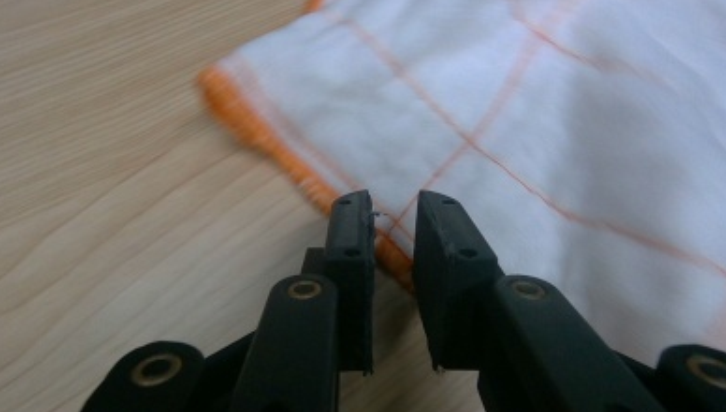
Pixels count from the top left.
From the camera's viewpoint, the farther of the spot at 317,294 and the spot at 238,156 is the spot at 238,156.
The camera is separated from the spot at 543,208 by 10.8 centimeters.
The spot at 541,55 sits 14.5 centimeters from the camera.
